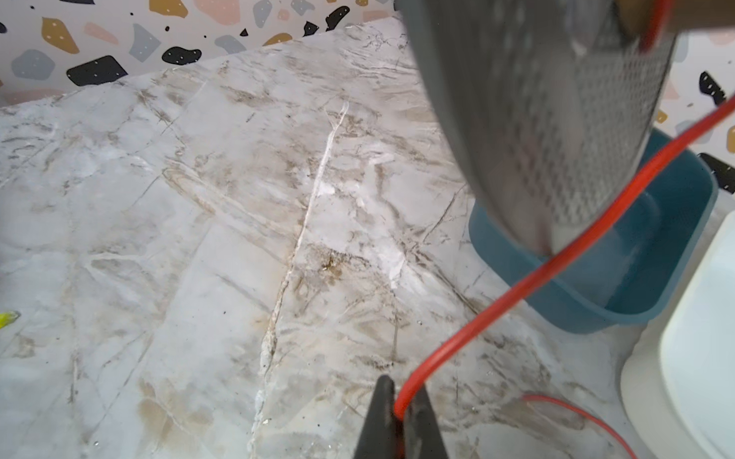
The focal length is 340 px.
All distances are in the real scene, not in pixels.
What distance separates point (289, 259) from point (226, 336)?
0.233ft

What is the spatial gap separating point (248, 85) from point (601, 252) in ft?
1.437

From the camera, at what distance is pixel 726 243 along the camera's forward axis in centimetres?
30.0

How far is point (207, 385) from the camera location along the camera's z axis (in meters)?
0.255

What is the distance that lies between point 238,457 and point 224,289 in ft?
0.365

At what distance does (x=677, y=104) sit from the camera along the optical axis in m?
0.395

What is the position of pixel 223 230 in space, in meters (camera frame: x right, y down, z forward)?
(-0.128, -0.001, 0.318)

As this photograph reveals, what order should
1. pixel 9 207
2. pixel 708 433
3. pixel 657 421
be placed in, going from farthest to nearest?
pixel 9 207, pixel 708 433, pixel 657 421

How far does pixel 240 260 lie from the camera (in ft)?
0.996

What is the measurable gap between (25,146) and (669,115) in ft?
2.436

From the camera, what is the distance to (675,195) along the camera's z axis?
12.77 inches

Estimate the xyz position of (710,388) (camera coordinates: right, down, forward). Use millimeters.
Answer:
(283, 122, 261)

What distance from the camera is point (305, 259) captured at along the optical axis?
1.003ft

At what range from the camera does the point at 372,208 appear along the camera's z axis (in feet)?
1.106

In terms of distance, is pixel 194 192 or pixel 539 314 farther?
pixel 194 192

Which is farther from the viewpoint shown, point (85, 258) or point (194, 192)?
point (194, 192)

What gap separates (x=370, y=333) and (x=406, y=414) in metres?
0.197

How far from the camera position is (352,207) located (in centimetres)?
33.7

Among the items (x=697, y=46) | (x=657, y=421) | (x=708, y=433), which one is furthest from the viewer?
(x=697, y=46)

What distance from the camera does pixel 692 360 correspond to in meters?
0.271

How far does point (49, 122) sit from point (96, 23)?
138mm

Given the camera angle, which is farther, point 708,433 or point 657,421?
point 708,433

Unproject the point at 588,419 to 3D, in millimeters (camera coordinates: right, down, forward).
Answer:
(167, 133, 249)
